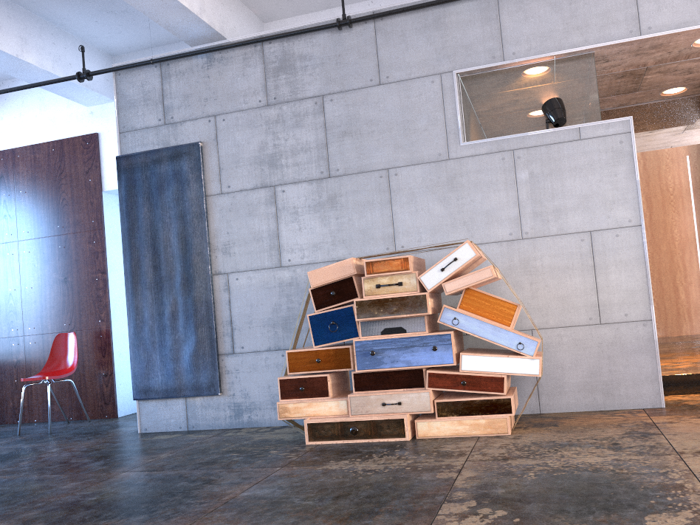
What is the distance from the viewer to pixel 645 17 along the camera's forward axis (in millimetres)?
4782

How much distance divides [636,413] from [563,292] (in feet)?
3.28

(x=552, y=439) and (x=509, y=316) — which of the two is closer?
(x=552, y=439)

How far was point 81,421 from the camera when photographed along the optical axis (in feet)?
23.6

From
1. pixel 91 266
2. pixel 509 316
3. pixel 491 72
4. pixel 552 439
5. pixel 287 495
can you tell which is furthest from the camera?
pixel 91 266

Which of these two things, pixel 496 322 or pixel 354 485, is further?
pixel 496 322

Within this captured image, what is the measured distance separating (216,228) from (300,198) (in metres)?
0.81

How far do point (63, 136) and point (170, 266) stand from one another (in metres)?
2.81

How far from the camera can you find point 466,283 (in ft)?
14.1

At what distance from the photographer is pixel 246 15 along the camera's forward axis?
21.3ft

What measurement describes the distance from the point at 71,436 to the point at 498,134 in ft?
15.2

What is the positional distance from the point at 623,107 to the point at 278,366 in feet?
14.0

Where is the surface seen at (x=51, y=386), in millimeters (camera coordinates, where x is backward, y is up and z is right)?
(-7436, -1389, -3333)

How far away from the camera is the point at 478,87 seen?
5238mm

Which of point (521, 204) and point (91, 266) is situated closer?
point (521, 204)

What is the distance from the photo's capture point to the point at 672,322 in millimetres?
9049

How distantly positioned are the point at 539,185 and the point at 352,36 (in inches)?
78.3

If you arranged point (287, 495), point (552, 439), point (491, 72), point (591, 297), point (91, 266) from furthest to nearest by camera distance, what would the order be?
point (91, 266) → point (491, 72) → point (591, 297) → point (552, 439) → point (287, 495)

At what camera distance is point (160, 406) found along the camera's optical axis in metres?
5.85

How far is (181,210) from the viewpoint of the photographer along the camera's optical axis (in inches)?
230

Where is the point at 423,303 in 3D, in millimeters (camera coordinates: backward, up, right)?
(-4386, -274, 496)

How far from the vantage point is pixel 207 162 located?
583cm

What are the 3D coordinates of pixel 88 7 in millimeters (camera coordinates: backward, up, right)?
(-6302, 2386, -2445)
